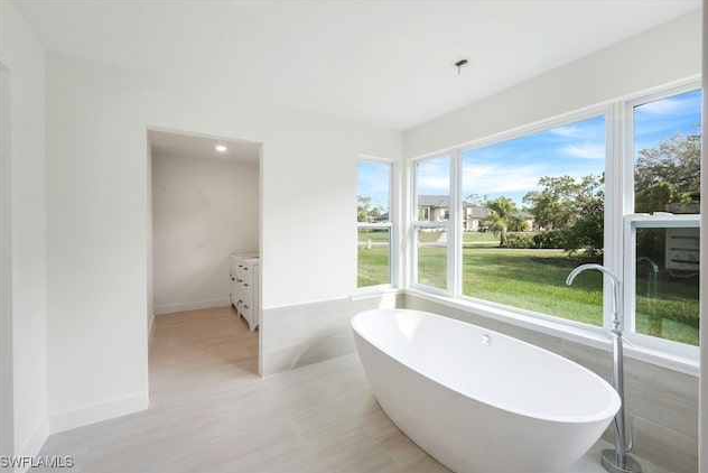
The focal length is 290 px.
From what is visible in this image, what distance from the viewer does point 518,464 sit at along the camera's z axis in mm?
1362

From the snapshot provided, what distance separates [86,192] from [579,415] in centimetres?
336

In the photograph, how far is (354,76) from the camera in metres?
2.18

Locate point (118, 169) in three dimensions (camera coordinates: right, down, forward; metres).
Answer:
(-1.66, -0.47, 2.05)

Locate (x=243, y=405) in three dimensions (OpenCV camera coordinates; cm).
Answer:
(-84, 129, 222)

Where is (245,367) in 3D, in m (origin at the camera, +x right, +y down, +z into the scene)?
(-1.03, 1.24, 2.77)

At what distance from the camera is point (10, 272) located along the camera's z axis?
147cm

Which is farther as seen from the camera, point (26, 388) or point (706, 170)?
point (26, 388)

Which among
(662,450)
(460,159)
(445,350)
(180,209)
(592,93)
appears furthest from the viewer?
(180,209)

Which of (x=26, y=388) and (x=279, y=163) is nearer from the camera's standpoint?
(x=26, y=388)

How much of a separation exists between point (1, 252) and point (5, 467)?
1.05 m

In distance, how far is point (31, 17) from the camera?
1579 millimetres

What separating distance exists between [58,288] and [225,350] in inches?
62.8

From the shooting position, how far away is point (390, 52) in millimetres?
1880

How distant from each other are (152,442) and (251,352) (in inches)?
49.2

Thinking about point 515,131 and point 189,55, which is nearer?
point 189,55

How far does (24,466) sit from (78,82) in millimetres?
2317

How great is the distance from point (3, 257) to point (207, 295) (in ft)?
11.1

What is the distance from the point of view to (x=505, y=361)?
2052mm

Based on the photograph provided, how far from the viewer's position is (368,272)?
132 inches

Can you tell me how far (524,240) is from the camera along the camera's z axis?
8.07 feet

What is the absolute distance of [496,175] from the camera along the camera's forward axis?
2.66m

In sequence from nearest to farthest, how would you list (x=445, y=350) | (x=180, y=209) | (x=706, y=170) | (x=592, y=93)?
(x=706, y=170)
(x=592, y=93)
(x=445, y=350)
(x=180, y=209)
